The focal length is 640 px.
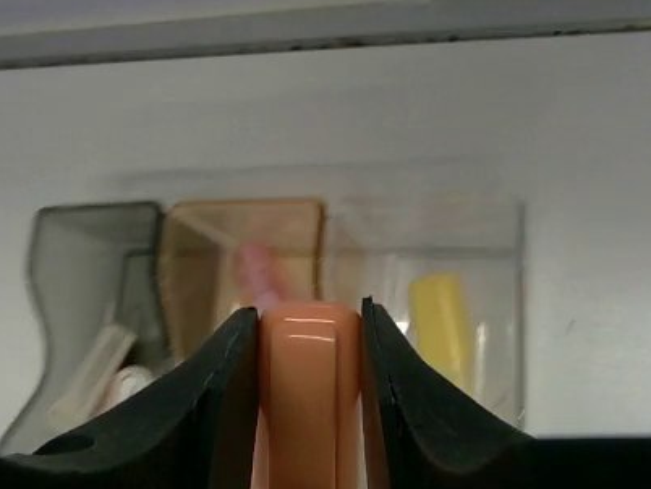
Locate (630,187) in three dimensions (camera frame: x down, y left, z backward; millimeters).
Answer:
(-26, -139, -289)

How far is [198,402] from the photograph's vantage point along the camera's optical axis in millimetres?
89

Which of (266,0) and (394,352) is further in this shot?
(266,0)

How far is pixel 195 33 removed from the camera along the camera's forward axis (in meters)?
0.429

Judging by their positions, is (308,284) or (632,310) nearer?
(632,310)

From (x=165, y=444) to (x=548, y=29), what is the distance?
321 mm

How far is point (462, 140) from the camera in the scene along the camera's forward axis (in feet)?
1.067

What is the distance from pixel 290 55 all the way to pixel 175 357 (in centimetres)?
18.9

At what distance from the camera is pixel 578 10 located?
12.89 inches

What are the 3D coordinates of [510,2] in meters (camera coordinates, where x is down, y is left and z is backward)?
(-0.132, -0.101, -0.344)

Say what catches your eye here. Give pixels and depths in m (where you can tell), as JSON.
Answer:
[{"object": "clear bin", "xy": [493, 255]}, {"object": "pink marker", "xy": [251, 272], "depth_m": 0.327}, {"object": "yellow marker", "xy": [442, 316], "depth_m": 0.285}, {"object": "orange bin", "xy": [209, 250], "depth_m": 0.325}, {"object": "dark grey bin", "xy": [86, 269], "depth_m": 0.359}, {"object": "stubby orange marker", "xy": [308, 408], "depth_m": 0.134}]

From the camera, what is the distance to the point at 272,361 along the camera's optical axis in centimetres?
13.2

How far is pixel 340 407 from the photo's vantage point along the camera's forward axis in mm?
136

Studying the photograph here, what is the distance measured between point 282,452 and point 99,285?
10.28 inches

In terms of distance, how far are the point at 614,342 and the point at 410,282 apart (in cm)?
9.5

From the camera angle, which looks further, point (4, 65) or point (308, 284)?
point (4, 65)

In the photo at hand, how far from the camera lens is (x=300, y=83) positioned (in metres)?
0.373

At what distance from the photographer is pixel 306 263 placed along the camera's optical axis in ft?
1.083
